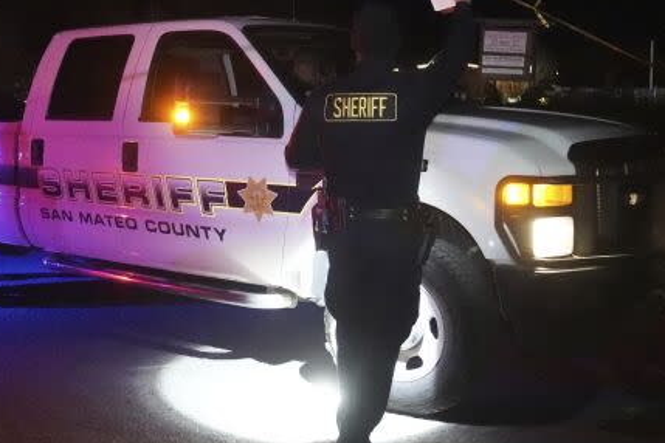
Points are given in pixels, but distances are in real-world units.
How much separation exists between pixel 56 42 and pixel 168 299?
2129mm

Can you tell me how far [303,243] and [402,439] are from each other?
114 centimetres

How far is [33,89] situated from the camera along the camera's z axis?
7.37m

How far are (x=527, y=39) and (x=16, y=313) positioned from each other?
25.9ft

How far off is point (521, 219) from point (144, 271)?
246 centimetres

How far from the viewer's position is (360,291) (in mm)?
4810

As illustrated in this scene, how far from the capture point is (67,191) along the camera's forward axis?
23.4ft

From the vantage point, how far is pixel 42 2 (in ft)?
179

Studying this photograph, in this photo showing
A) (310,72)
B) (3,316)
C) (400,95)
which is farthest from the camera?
(3,316)

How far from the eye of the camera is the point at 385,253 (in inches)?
187

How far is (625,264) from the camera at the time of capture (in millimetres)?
5480

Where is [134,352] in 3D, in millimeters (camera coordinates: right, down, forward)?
(-1177, 775, 6920)

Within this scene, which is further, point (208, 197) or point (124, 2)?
point (124, 2)

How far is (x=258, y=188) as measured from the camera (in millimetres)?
6084

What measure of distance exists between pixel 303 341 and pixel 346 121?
2.80 m

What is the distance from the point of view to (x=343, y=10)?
154 feet

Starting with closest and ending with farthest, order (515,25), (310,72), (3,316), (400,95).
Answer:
1. (400,95)
2. (310,72)
3. (3,316)
4. (515,25)

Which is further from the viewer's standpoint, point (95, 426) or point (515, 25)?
point (515, 25)

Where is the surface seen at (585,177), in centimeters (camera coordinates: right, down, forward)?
(116, -20, 538)

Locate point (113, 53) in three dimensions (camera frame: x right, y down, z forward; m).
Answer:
(-1.32, -1.02, 6.98)

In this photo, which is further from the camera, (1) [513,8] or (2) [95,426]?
(1) [513,8]

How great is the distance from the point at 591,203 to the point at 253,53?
195cm

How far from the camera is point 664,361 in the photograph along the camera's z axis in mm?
6834
